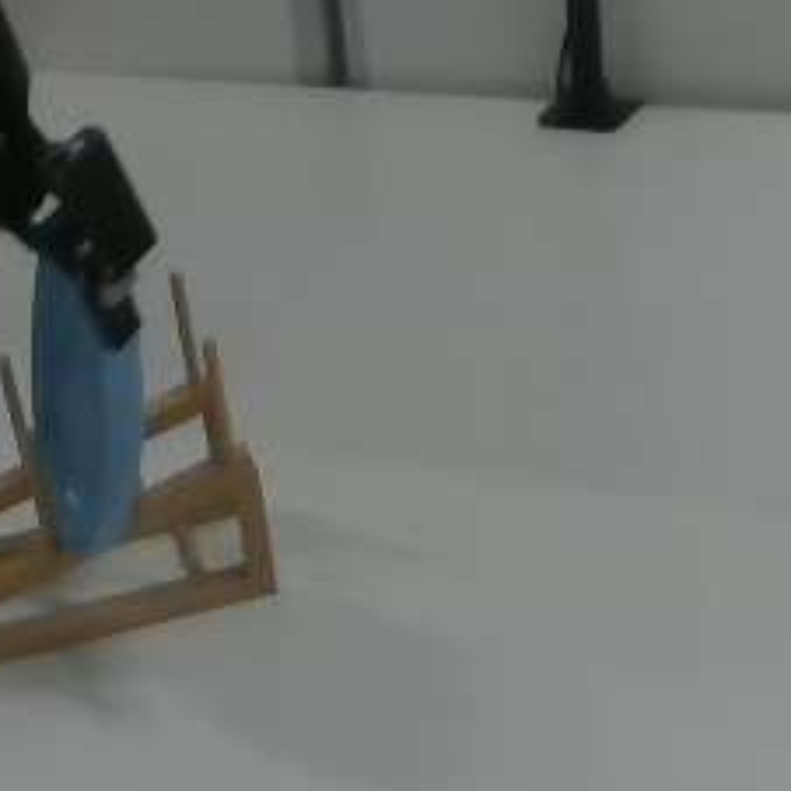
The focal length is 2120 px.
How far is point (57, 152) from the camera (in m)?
0.86
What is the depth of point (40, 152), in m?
0.87
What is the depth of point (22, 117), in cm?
86.8
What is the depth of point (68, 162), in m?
0.85
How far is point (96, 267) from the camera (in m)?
0.89
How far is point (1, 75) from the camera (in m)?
0.85
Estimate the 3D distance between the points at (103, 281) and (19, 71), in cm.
9.3
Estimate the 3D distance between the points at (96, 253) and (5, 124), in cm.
6.4
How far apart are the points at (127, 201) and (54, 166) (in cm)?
3.9
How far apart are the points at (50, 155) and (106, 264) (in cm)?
5.0
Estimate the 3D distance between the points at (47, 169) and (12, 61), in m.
0.05
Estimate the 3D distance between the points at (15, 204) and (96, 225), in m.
0.04
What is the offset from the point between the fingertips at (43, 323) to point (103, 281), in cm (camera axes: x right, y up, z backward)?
3.2, 1.1, 5.9
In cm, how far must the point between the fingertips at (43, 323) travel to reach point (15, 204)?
8.2
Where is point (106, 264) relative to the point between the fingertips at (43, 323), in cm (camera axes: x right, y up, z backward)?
3.5, 1.6, 7.8
